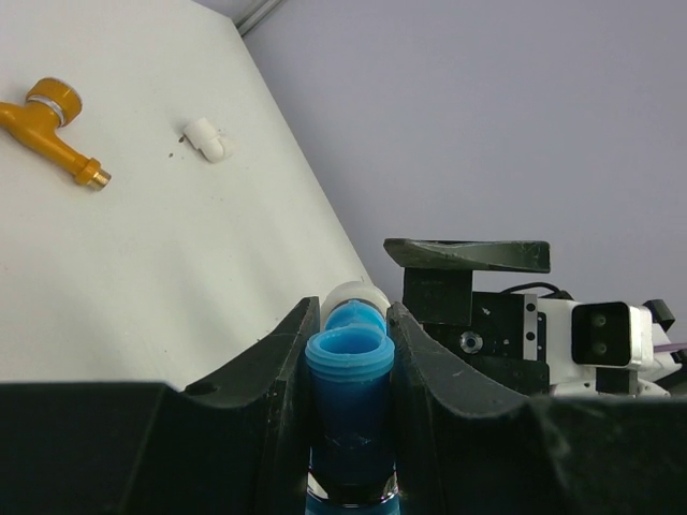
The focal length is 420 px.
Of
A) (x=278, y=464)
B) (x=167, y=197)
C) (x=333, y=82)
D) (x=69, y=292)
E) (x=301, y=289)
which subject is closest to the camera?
(x=278, y=464)

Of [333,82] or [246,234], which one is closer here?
[246,234]

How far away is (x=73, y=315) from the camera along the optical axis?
13.16 inches

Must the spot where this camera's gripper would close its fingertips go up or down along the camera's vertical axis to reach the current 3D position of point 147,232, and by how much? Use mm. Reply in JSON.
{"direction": "up", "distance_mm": 46}

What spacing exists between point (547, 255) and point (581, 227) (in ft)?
1.776

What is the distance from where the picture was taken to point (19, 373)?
0.944ft

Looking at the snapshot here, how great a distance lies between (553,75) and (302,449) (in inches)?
30.78

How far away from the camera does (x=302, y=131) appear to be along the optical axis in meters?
0.892

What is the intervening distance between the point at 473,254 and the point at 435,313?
0.061 meters

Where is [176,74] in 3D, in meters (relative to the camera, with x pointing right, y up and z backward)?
(-0.248, 0.264, -0.597)

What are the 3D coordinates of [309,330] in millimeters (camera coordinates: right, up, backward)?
(-11, -21, -118)

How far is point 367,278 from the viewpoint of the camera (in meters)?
0.845

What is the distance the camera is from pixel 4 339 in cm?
28.9

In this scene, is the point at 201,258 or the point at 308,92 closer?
the point at 201,258

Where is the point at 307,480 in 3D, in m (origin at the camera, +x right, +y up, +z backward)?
(-0.011, -0.061, -0.114)

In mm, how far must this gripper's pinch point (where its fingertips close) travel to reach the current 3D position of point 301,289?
484

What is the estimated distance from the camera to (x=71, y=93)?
382 mm

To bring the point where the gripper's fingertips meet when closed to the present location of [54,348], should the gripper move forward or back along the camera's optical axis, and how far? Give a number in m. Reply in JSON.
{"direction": "forward", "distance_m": 0.164}

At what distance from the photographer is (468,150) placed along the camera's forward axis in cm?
77.8

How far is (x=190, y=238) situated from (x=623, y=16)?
727mm

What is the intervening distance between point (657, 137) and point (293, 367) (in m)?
0.801

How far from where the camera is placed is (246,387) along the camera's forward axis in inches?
2.92

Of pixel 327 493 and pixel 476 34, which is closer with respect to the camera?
pixel 327 493

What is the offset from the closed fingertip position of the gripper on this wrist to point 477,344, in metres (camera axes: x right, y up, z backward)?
(0.089, -0.042, -0.146)

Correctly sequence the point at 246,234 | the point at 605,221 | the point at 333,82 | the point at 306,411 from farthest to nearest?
1. the point at 333,82
2. the point at 605,221
3. the point at 246,234
4. the point at 306,411

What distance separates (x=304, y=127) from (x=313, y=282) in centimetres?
38.9

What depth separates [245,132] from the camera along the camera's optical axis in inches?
27.12
